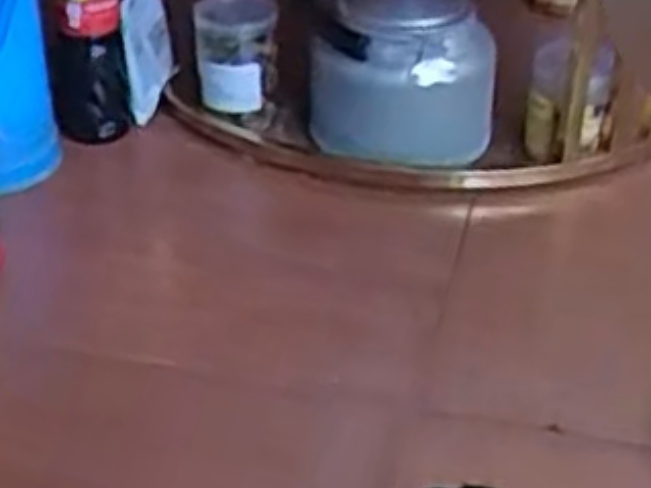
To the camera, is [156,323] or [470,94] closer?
[156,323]

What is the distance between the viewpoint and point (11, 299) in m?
1.32

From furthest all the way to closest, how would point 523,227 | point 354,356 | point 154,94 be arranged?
point 154,94 → point 523,227 → point 354,356

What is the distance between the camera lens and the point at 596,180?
144.3 centimetres

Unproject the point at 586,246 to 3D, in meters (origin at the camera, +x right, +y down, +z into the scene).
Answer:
(0.276, 0.002, 1.355)

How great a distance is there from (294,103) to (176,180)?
175 millimetres

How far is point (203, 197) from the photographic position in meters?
1.45

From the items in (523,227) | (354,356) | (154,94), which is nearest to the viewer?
(354,356)

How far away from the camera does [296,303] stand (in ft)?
4.04

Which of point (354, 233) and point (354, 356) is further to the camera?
point (354, 233)

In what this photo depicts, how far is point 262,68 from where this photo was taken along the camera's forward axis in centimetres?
146.2

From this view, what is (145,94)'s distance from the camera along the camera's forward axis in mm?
1500

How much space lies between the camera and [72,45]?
1407 millimetres

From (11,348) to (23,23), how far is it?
0.34 metres

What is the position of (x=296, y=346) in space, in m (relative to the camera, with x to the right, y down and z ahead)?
(-0.027, 0.096, 1.196)

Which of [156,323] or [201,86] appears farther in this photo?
[201,86]

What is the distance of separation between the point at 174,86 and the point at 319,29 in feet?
0.86

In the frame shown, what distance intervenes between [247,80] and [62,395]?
46.7 cm

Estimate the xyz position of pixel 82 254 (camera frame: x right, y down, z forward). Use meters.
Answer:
(-0.264, 0.011, 1.381)

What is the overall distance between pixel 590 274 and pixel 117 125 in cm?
56.8

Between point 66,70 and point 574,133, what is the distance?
57.5 centimetres

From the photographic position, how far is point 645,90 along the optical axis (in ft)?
4.72

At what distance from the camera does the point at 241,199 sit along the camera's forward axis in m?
1.44
